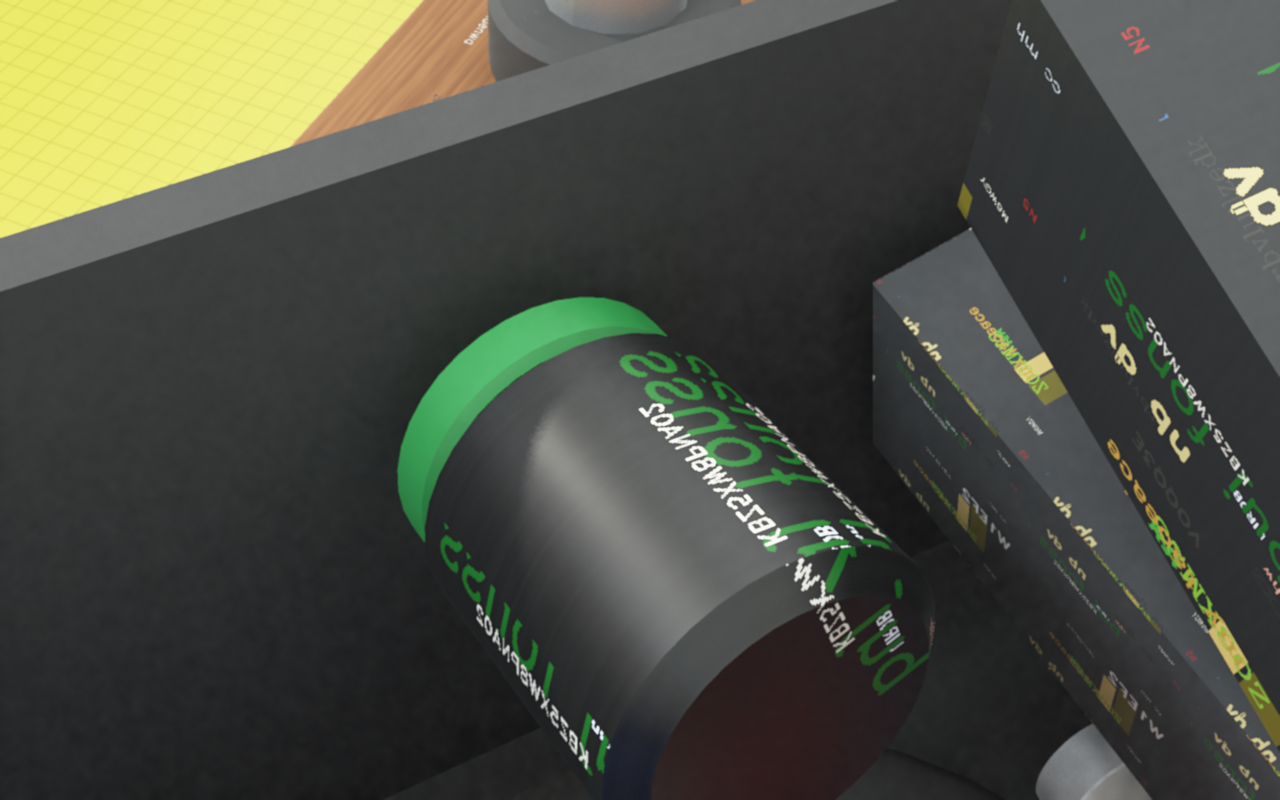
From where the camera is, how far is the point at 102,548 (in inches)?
14.88

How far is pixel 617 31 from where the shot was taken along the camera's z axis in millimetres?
682

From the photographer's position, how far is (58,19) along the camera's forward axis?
86.55 inches

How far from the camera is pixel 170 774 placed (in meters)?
0.443

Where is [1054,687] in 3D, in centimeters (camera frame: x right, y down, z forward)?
(11.9, 8.3, 53.5)

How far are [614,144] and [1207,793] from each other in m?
0.182

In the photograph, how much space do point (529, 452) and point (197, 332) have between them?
0.225 ft

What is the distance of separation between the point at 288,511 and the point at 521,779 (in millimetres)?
141

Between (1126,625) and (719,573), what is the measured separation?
0.115m

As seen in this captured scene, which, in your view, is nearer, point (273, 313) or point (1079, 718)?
point (273, 313)

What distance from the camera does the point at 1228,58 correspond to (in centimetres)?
29.2

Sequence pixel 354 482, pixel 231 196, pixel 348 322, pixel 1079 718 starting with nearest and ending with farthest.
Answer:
pixel 231 196 → pixel 348 322 → pixel 354 482 → pixel 1079 718

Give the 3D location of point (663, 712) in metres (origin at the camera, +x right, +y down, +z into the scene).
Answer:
(0.004, 0.051, 0.306)

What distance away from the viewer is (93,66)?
2.142 meters

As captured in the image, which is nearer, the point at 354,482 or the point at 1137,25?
the point at 1137,25

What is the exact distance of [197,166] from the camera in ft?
6.667

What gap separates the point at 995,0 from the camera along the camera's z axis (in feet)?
1.332
